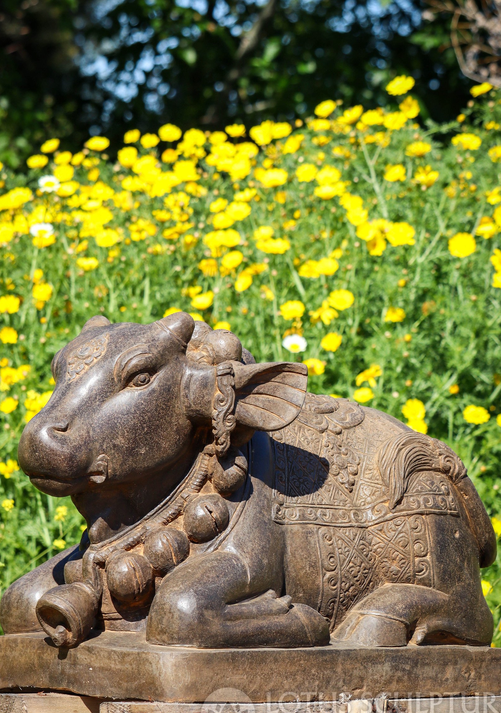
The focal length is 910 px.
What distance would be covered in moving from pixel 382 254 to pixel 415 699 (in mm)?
2794

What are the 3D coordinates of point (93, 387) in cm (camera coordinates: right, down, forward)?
(-41, 8, 235)

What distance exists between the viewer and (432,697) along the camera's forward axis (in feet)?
8.00

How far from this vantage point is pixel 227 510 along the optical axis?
2.37 metres

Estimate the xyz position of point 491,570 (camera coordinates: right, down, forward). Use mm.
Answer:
(1105, 984, 4165)

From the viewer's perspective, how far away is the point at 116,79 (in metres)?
9.73

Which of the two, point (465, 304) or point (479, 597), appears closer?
point (479, 597)

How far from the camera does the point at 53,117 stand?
1020 cm

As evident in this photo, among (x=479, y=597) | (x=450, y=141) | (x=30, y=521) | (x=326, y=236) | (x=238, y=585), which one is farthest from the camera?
(x=450, y=141)

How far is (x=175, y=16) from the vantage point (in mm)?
9041

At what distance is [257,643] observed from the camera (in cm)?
223

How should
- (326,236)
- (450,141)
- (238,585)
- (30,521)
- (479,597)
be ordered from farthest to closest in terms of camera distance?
(450,141) > (326,236) > (30,521) > (479,597) > (238,585)

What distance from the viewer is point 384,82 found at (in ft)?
29.5

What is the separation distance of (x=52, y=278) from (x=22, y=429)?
3.76ft

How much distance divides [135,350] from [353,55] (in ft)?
25.2

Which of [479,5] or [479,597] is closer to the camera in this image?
[479,597]

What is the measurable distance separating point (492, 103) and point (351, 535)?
427cm

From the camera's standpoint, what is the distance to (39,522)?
3.99 m

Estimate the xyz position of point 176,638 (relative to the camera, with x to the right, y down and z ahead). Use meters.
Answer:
(-0.18, 0.67, 2.15)

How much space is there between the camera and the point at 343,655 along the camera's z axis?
2.30m

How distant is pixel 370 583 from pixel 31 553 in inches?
76.6

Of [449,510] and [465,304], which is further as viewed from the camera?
[465,304]

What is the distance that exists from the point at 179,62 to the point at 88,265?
587 cm
